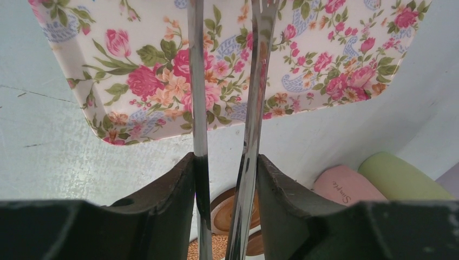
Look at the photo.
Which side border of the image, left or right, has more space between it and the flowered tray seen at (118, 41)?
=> Right.
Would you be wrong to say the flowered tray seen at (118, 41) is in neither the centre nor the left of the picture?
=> Yes.
